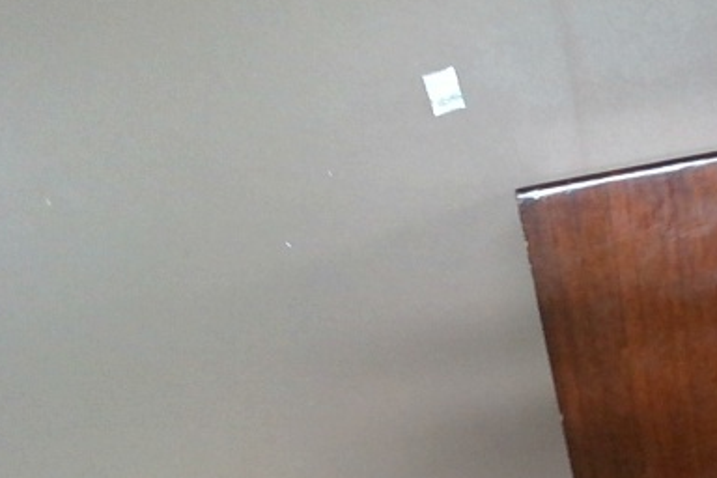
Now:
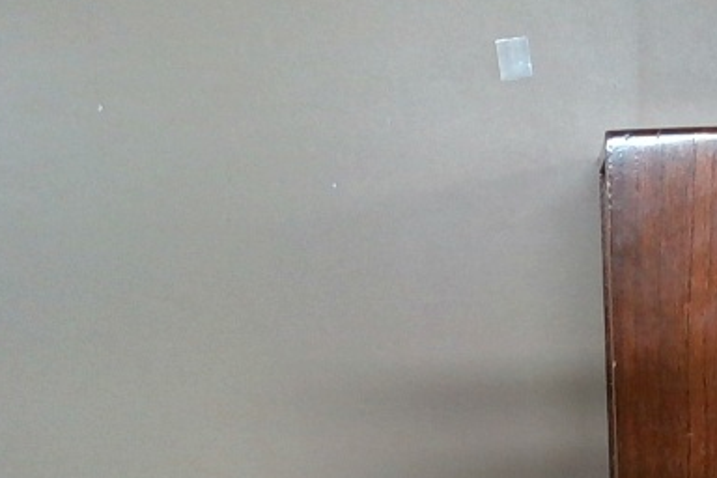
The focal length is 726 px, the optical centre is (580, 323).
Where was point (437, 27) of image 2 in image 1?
[362, 71]
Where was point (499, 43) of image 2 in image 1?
[426, 79]
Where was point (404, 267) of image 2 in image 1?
[370, 314]
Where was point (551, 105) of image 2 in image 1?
[488, 132]
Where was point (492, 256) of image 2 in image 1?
[454, 291]
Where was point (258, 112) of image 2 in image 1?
[201, 183]
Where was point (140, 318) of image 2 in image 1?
[126, 398]
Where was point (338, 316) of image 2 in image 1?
[315, 370]
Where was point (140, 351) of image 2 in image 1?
[132, 430]
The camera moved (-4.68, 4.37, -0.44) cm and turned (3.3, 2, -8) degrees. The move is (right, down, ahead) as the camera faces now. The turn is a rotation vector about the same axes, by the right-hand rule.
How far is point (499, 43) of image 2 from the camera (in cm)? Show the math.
Same point in image 1: (426, 79)
Lens distortion: small
Without the rotation = (426, 79) rotated by (-3.3, -2, 8) degrees = (435, 103)
Shift in x = 435 - 499 = -64 px
Pixels from centre = 435 - 580 = -145 px
Depth = (focal length * move right - pixels from centre * move ahead) / shift = (726 * (-4.68) - (-145) * (-0.44)) / (-64) = (-3397.68 - 63.8) / (-64) = -3461.48 / (-64) = 54.1 cm
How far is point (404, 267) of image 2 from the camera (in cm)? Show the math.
Same point in image 1: (370, 314)
Lens distortion: small
Without the rotation = (370, 314) rotated by (-3.3, -2, 8) degrees = (343, 325)
Shift in x = 343 - 404 = -61 px
Pixels from centre = 343 - 580 = -237 px
Depth = (focal length * move right - pixels from centre * move ahead) / shift = (726 * (-4.68) - (-237) * (-0.44)) / (-61) = (-3397.68 - 104.28) / (-61) = -3501.96 / (-61) = 57.4 cm
